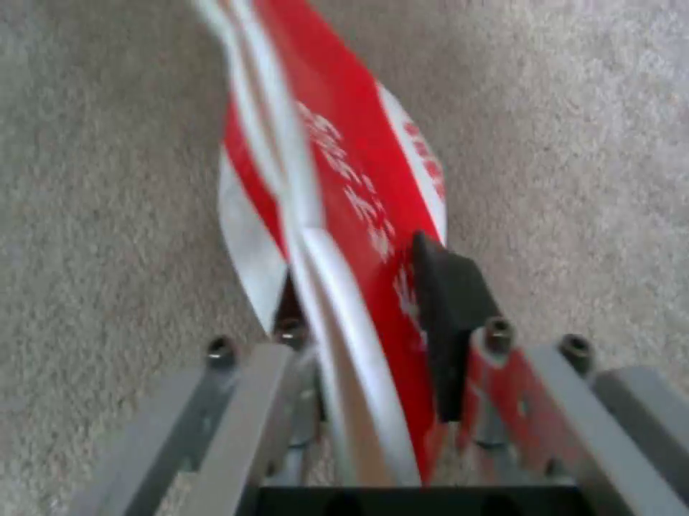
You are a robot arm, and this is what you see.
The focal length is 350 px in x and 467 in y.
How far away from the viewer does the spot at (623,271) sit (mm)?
Approximately 146 mm
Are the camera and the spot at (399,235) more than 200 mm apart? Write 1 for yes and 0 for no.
0
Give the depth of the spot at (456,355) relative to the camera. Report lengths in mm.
Approximately 87 mm
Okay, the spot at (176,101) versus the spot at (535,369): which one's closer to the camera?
The spot at (535,369)
